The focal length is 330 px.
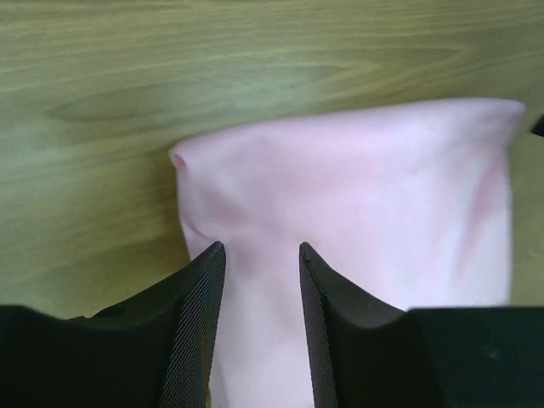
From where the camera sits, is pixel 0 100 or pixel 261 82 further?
pixel 261 82

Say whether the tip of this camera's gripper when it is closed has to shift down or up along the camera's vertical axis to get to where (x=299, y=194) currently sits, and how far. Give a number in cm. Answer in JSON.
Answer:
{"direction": "up", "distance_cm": 2.6}

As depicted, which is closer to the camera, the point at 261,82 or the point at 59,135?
the point at 59,135

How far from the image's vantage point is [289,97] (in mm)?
190

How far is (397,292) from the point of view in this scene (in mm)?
230

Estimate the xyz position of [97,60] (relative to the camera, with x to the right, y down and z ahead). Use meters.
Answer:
(-0.078, -0.065, 0.146)

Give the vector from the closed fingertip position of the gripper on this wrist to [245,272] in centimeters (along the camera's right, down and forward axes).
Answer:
(-0.9, 1.5, 2.8)

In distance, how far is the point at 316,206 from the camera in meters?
0.189

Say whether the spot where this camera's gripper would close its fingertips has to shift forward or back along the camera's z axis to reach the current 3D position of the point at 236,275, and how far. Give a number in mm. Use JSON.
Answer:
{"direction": "forward", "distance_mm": 25}

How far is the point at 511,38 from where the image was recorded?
266 mm

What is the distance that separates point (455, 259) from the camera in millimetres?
249

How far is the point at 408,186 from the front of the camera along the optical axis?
0.718 feet

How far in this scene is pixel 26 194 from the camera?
0.470ft

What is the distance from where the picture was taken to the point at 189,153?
15.7 centimetres

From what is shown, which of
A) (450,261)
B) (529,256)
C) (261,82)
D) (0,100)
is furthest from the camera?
(529,256)

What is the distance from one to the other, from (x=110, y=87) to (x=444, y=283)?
0.250m

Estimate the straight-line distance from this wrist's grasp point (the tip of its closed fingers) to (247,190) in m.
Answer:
0.032

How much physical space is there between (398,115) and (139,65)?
146mm

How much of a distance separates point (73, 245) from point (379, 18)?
217mm

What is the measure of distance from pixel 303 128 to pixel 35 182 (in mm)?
128

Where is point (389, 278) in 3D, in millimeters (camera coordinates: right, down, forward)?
(78, 48, 225)

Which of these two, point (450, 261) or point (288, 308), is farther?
point (450, 261)

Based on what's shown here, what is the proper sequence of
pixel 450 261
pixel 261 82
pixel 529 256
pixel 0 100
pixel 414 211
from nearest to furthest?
pixel 0 100, pixel 261 82, pixel 414 211, pixel 450 261, pixel 529 256

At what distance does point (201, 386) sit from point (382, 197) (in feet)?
0.509

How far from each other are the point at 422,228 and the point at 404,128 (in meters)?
0.074

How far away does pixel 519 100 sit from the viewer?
28.5 centimetres

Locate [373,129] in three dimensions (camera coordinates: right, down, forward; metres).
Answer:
(0.057, -0.045, 0.192)
